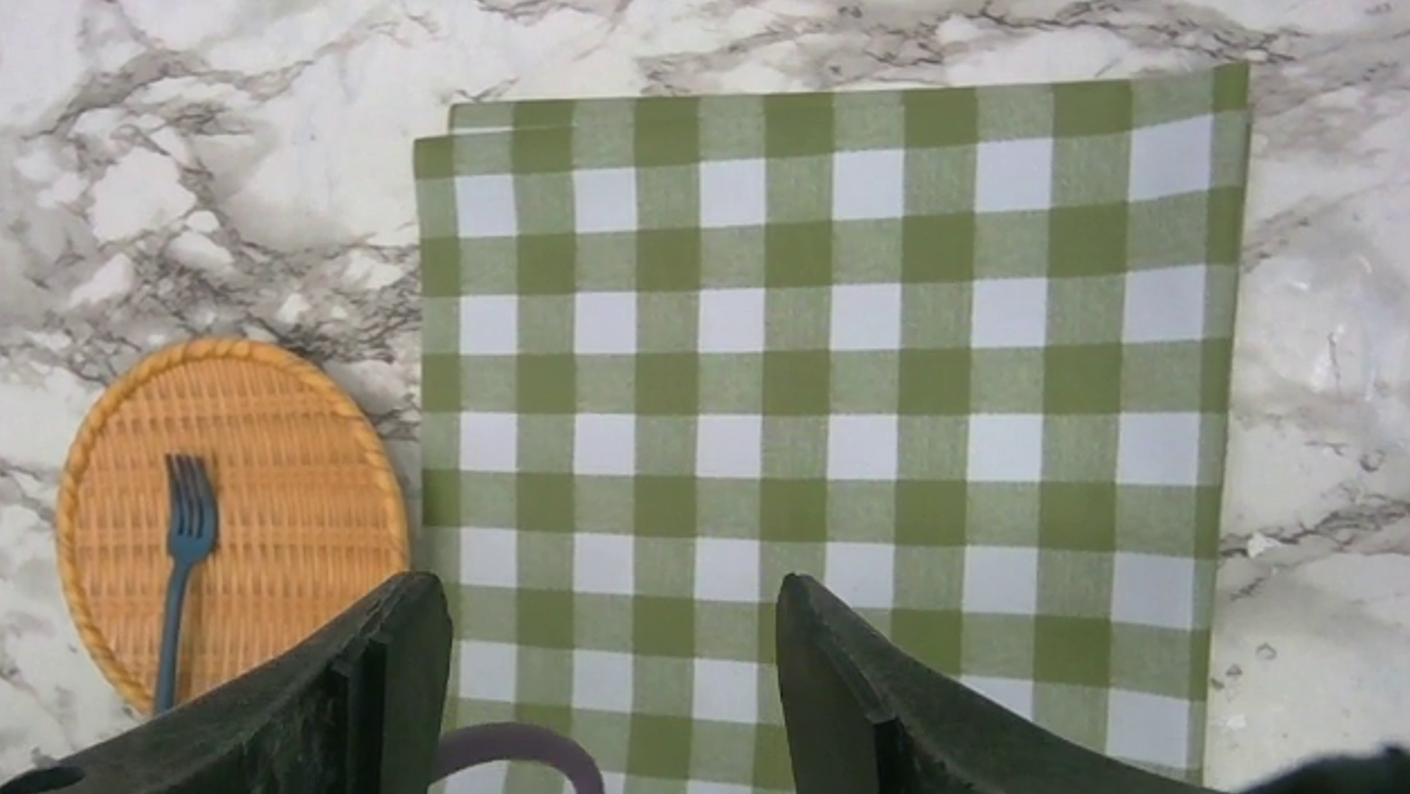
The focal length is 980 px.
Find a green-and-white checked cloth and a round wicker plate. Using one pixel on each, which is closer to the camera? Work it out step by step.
Green-and-white checked cloth: at (830, 320), depth ≈ 36.3 cm
Round wicker plate: at (228, 401), depth ≈ 42.2 cm
Compare the depths: 36.3 < 42.2
Closer to the camera: green-and-white checked cloth
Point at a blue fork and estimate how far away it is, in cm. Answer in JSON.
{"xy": [190, 484], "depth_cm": 43.2}
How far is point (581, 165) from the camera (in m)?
0.38
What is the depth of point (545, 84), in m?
0.39
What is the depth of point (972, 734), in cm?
8.4
